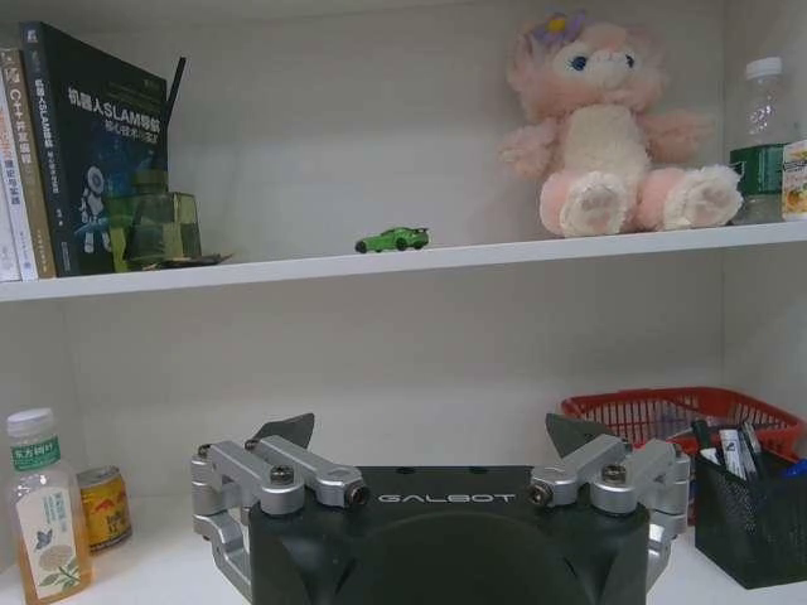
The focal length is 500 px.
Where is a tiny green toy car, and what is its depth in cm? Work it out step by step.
Location: (401, 238)
Opposite edges: (358, 241), (428, 237)
Apparent size = √((428 - 358)² + (241 - 237)²) = 70 px
True size ≈ 7.7 cm
Depth = focal length · true size / apparent size = 500 · 7.7 / 70 = 55.0 cm
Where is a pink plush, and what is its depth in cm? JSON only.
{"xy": [589, 82], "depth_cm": 55.6}
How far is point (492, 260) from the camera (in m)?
0.468
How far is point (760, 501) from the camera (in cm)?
47.2
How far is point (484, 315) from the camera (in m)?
0.716
